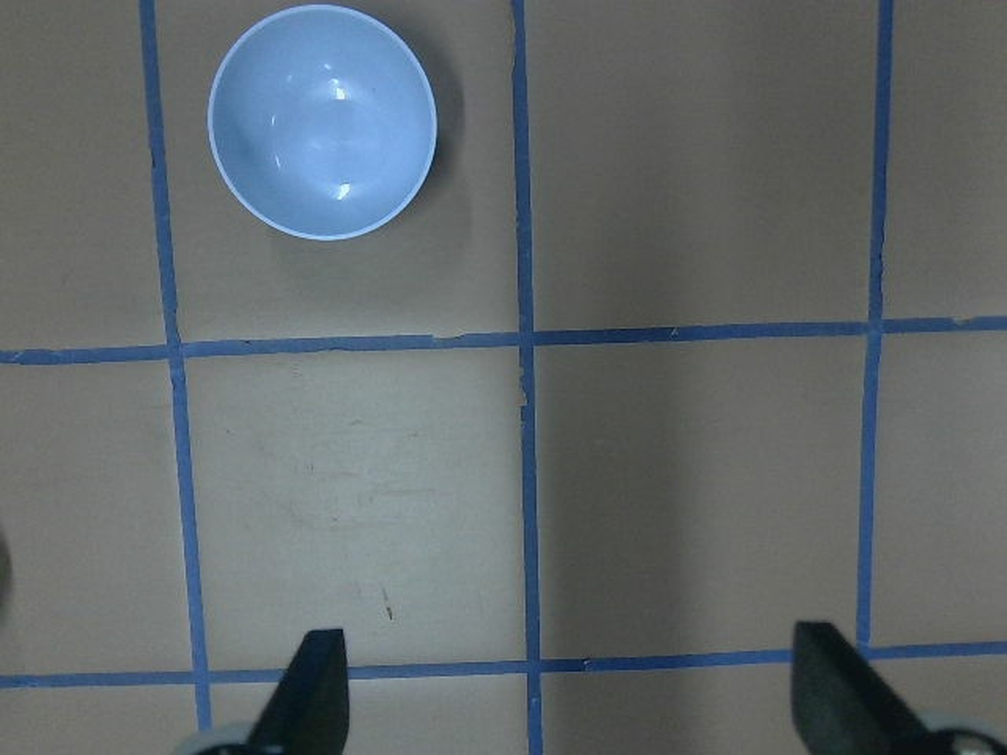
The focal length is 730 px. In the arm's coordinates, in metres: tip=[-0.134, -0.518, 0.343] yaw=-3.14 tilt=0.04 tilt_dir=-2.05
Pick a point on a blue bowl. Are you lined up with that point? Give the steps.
Blue bowl: pixel (323, 114)
Where the gripper would land: (519, 424)
Gap right in the picture ≈ -0.125 m
Gap up in the picture ≈ 0.209 m
Picture right, in the arm's axes = (cos(yaw), sin(yaw)) = (cos(-3.14), sin(-3.14)) = (-1.000, -0.002)
Picture up, in the arm's axes = (-sin(yaw), cos(yaw)) = (0.002, -1.000)
Move = gap right × picture right + gap up × picture up = -0.125 × (-1.000, -0.002) + 0.209 × (0.002, -1.000) = (0.125, -0.209) m
New position = tip + move = (-0.134, -0.518) + (0.125, -0.209) = (-0.009, -0.727) m
Distance to move = √(0.125² + (-0.209)²) = 0.244 m
Lined up (within 0.02 m)? 0.244 ≥ 0.02, so no
